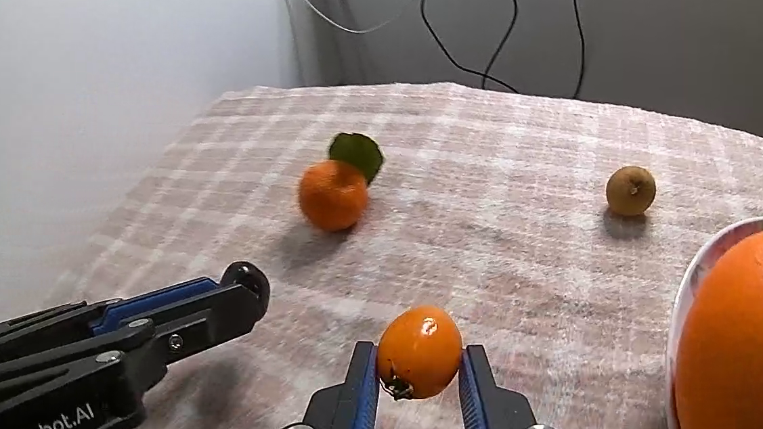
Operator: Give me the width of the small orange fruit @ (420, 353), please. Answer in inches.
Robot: Roughly 0.9 inches.
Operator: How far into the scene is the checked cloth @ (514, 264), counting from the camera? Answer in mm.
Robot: Approximately 191 millimetres.
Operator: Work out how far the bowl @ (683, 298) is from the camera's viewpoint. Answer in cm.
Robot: About 12.6 centimetres from the camera.
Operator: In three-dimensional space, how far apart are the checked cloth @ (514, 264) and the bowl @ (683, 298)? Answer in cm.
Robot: Just about 8.2 centimetres.
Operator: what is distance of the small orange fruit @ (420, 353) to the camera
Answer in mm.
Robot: Somewhere near 110 millimetres.
